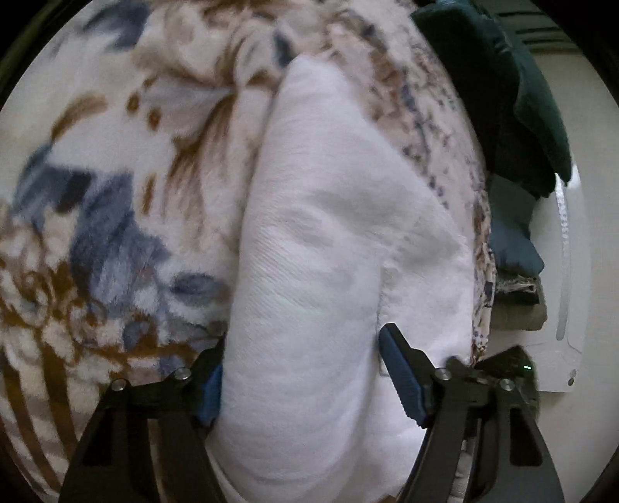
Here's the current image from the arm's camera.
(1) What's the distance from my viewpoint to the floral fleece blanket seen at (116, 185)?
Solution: 6.7 cm
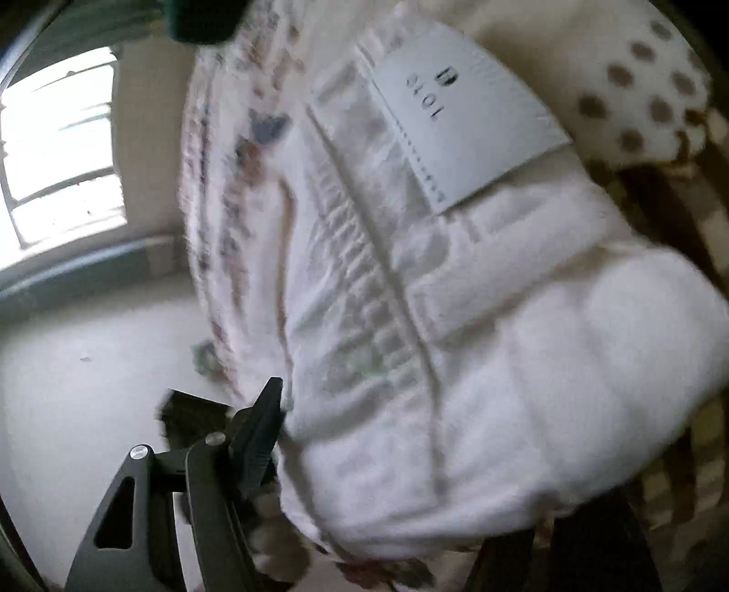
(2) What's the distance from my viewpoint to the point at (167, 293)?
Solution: 212.7 cm
